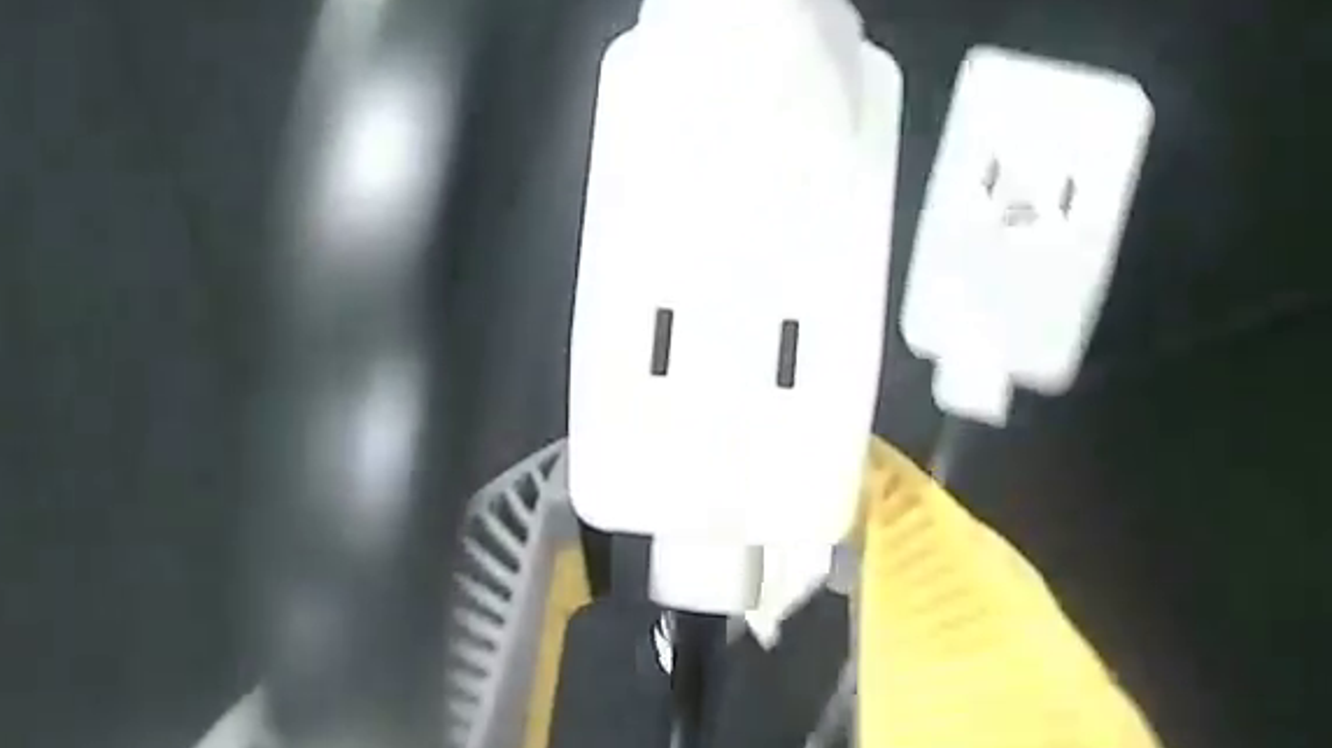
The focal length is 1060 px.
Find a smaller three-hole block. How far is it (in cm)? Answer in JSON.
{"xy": [1023, 231], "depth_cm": 16.7}
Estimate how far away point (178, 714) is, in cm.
21.2
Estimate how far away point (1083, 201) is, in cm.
16.5
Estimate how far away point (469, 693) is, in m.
0.089
